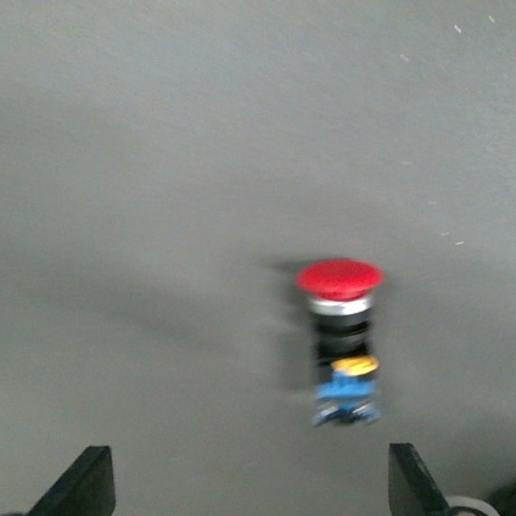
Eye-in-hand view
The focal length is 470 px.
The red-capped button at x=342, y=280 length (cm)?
4.1 cm
